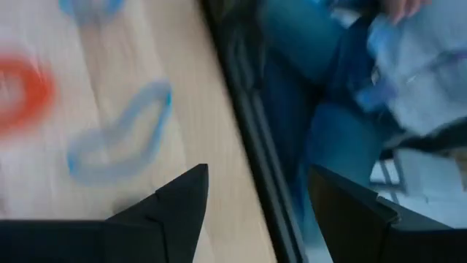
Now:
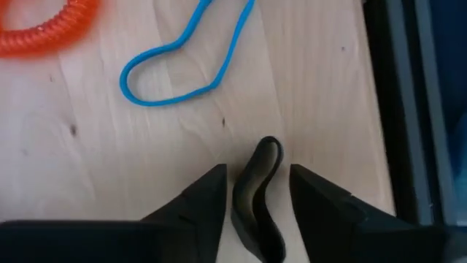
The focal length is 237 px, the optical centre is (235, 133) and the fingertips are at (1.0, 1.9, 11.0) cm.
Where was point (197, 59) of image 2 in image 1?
[130, 142]
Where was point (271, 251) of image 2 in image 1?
out of view
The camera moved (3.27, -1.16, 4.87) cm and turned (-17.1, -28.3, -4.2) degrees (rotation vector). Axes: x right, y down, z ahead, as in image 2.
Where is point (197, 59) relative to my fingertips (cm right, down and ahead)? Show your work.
Same point in image 1: (130, 142)
Lens distortion: small
With the camera's turn undone = (130, 142) rotated by (17.1, 28.3, 4.2) degrees = (255, 68)
Disparity in x = 255 - 197 = 58 px
Pixels from centre = 255 - 235 = 20 px
Depth = (focal length * move right - pixels from centre * move ahead) / disparity = (237 * 3.27 - 20 * 4.87) / 58 = (774.99 - 97.4) / 58 = 677.59 / 58 = 11.7 cm
Right of the camera = (x - centre x) * depth / focal length = (197 - 235) * 11.7 / 237 = -1.9 cm
Down from the camera = (y - centre y) * depth / focal length = (59 - 133) * 11.7 / 237 = -3.7 cm
Offset = (right, down, depth) - fingertips = (-1.9, -3.7, 11.7) - (1.0, 1.9, 11.0) = (-2.9, -5.6, 0.7) cm
If I closed now, would that point be between the fingertips? no
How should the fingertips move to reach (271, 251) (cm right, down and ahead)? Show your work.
Same point in image 1: out of view, so can't triangulate
Estimated depth: about 11.2 cm
Right of the camera = (x - centre x) * depth / focal length = (271 - 235) * 11.2 / 237 = 1.7 cm
Down from the camera = (y - centre y) * depth / focal length = (251 - 133) * 11.2 / 237 = 5.6 cm
Offset = (right, down, depth) - fingertips = (1.7, 5.6, 11.2) - (1.0, 1.9, 11.0) = (0.7, 3.7, 0.2) cm
If I closed now, would that point be between the fingertips? no
